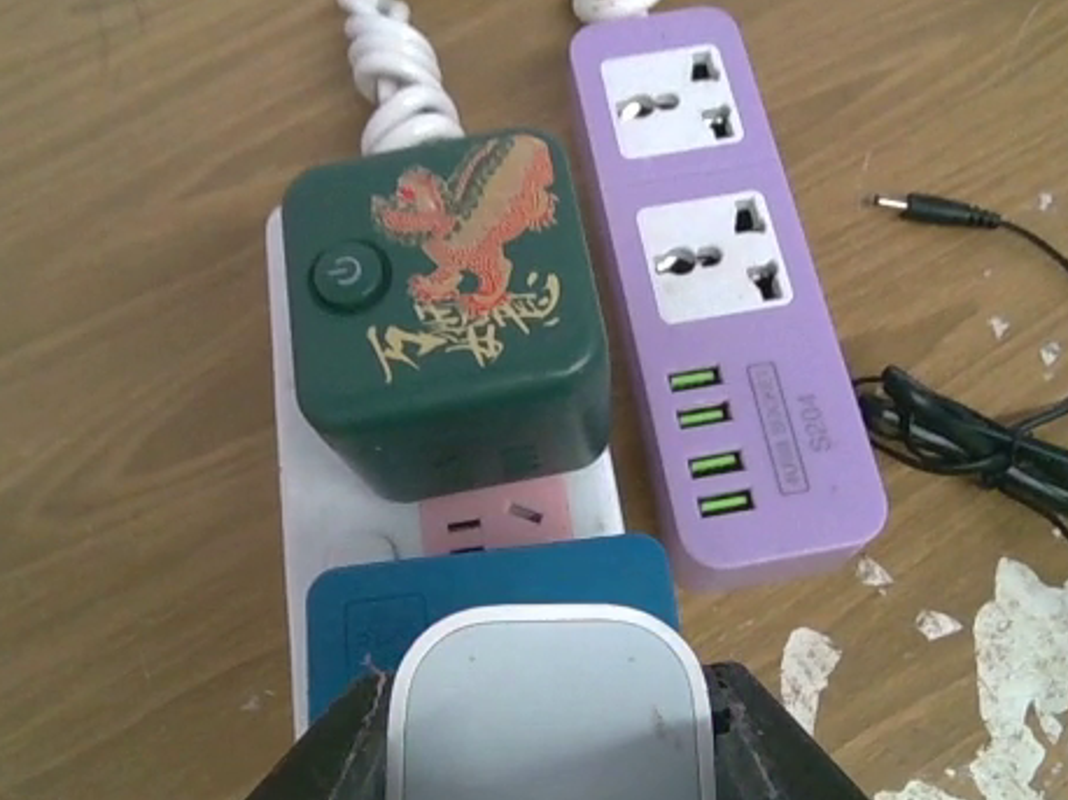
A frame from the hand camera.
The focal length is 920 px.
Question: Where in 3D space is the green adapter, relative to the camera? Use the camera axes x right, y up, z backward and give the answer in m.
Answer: -0.017, 0.009, -0.161

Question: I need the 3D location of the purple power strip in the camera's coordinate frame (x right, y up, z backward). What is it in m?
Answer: 0.048, -0.010, -0.213

